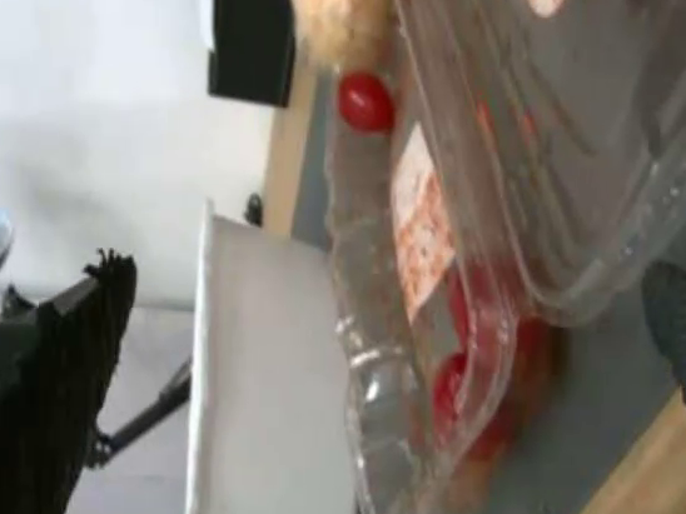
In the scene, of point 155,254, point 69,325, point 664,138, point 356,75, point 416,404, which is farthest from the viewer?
point 155,254

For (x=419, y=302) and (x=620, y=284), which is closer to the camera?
(x=620, y=284)

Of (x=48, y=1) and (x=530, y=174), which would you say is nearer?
(x=530, y=174)

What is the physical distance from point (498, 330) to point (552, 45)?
6.7 cm

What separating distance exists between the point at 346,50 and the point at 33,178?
76.3cm

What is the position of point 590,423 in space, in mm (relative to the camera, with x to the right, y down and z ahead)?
(65, 33, 160)

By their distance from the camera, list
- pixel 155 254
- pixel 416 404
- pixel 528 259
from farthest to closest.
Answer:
1. pixel 155 254
2. pixel 416 404
3. pixel 528 259

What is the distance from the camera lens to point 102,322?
0.371 ft

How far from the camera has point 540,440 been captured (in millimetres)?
181

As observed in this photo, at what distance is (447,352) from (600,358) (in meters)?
0.057

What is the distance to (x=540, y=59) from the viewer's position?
184 mm

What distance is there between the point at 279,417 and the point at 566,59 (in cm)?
20.0

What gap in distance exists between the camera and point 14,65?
0.829m

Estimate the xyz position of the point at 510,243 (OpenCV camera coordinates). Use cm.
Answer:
(4.7, -0.3, 17.3)

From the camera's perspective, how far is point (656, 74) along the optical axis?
14.1cm

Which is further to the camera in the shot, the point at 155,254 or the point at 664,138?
the point at 155,254

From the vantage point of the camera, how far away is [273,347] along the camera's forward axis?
12.87 inches

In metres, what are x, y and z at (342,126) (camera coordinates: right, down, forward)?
(-0.001, -0.051, 0.321)

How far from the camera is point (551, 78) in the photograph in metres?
0.178

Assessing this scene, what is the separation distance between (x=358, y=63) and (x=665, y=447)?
9.49 inches

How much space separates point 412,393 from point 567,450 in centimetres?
6.6

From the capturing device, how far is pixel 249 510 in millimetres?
304

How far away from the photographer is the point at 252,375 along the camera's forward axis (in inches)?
12.35
